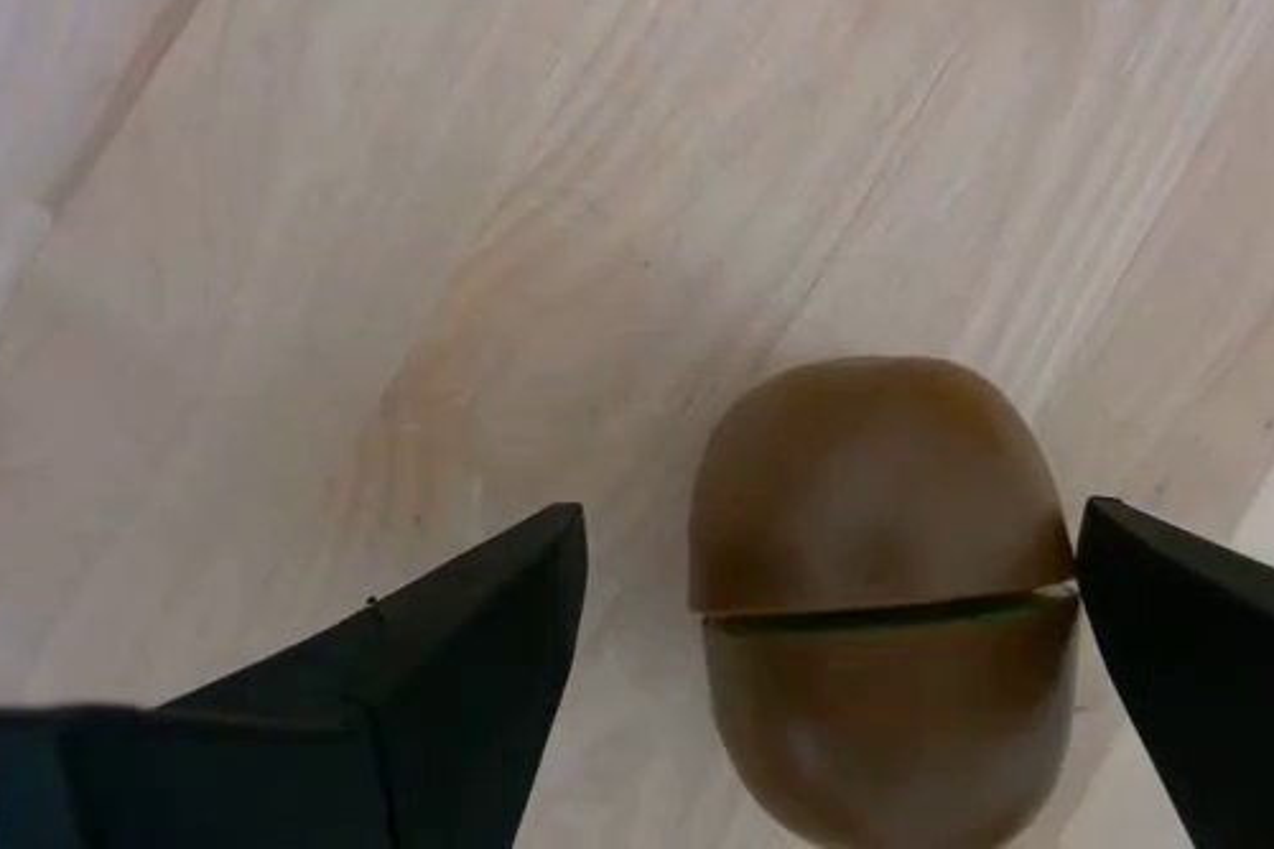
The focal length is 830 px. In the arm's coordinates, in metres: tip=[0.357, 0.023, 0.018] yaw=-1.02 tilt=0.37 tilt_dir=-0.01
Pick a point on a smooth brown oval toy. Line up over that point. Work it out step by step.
Smooth brown oval toy: at (880, 541)
Going straight down, the gripper lands at: (825, 536)
Offset right in the picture ≈ 0.002 m
Offset up in the picture ≈ 0.003 m
Picture right, in the arm's axes = (cos(yaw), sin(yaw)) = (cos(-1.02), sin(-1.02)) = (0.523, -0.852)
Picture up, in the arm's axes = (-sin(yaw), cos(yaw)) = (0.852, 0.523)
Move = offset right · picture right + offset up · picture up = 0.002 · (0.523, -0.852) + 0.003 · (0.852, 0.523) = (0.004, 0.000) m
Target = tip + move = (0.357, 0.023) + (0.004, 0.000) = (0.361, 0.023) m
Distance to move = √(0.004² + 0.000²) = 0.004 m
Lined up to begin with (within 0.02 m)? 0.004 < 0.02, so yes
